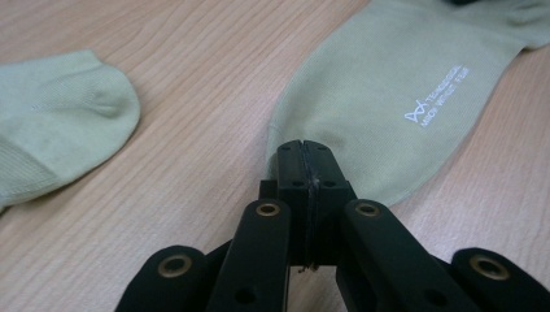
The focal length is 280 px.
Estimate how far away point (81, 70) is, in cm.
13.6
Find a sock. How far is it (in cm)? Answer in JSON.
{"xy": [387, 94], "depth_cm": 11.8}
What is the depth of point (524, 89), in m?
0.132
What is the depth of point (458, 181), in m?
0.111
